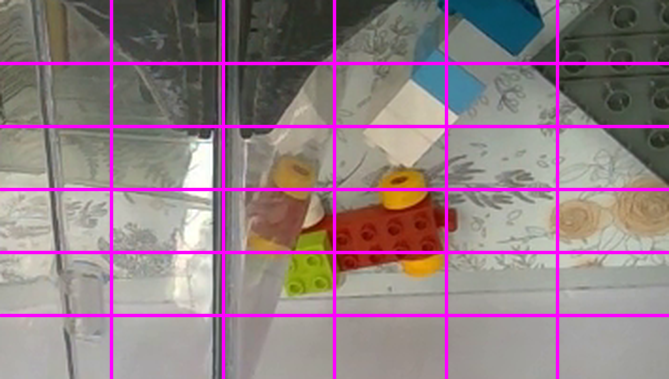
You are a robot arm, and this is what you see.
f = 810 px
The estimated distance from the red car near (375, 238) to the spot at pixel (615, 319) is 144 millimetres.
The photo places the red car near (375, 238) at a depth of 494 millimetres.
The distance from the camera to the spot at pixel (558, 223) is 508 millimetres.
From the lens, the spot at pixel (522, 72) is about 470 millimetres away.
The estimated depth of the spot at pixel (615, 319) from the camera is 495 millimetres.
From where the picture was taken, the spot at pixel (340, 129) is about 495 millimetres away.
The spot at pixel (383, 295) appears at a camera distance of 542 millimetres.
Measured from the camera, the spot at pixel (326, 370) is 480 millimetres away.
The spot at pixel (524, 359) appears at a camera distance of 472 millimetres.
